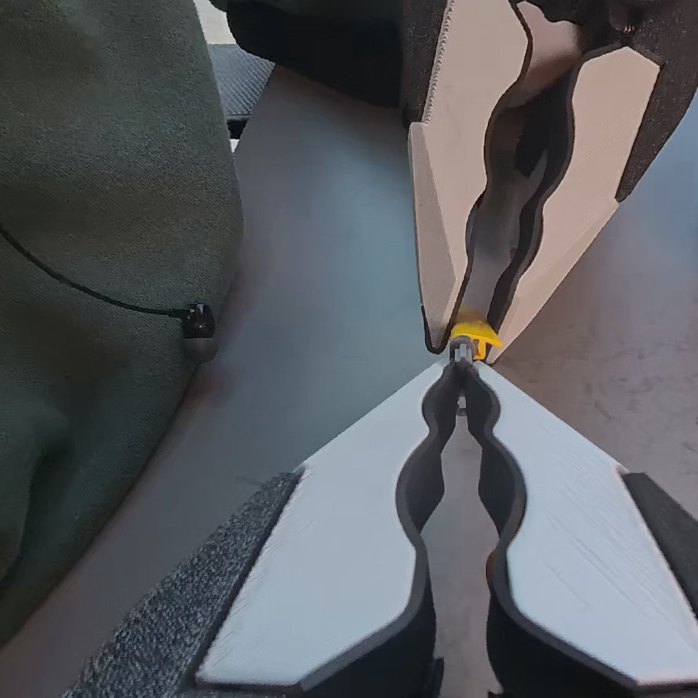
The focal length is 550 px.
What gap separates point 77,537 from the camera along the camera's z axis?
8.25 inches

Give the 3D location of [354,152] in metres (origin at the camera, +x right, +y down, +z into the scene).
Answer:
(0.010, -0.096, 0.296)

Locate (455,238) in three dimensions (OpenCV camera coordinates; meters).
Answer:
(0.034, -0.031, 0.162)

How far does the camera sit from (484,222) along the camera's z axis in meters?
0.248

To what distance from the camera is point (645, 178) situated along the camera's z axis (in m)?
0.234

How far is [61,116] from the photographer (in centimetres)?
21.9

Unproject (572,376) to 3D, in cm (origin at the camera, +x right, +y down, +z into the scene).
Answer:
(8.6, 1.1, 19.3)

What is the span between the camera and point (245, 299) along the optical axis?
261 millimetres

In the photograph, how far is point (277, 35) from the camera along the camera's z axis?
0.343 meters

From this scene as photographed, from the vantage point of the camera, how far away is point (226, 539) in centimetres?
8.5

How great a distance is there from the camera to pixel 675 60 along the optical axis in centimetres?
15.9

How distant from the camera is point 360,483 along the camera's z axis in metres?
0.092
